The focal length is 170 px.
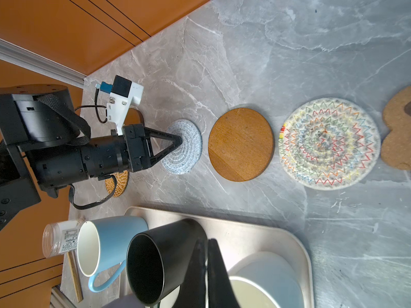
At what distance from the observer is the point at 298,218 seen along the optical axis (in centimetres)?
22.2

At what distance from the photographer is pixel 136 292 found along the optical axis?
0.799 feet

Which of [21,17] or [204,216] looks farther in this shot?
[21,17]

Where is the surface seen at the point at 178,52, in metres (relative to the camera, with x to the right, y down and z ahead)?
(-0.061, -0.214, 0.384)

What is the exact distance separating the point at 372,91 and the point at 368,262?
0.175m

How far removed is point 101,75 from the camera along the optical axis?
584 mm

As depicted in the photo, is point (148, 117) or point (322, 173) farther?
point (148, 117)

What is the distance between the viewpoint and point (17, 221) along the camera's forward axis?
1.836ft

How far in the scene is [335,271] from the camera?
19.7 cm

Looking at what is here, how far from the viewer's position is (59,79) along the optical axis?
0.658 metres

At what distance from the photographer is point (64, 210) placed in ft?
2.136

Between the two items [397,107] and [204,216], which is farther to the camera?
[204,216]

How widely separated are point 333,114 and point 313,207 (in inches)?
4.34

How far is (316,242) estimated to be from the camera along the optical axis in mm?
209

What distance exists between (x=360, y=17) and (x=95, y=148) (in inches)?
14.98

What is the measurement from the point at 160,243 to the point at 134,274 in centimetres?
7.6

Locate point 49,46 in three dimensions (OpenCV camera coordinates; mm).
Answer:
(-486, -316, 541)
